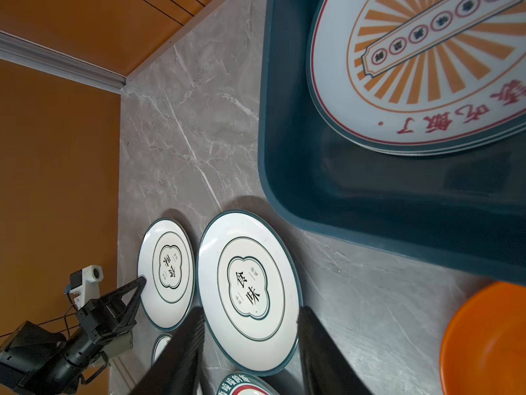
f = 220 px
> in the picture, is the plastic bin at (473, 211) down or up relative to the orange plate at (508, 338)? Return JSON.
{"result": "up"}
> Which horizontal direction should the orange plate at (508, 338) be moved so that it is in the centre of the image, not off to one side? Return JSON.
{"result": "left"}
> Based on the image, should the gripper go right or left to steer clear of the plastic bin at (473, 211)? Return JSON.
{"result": "left"}
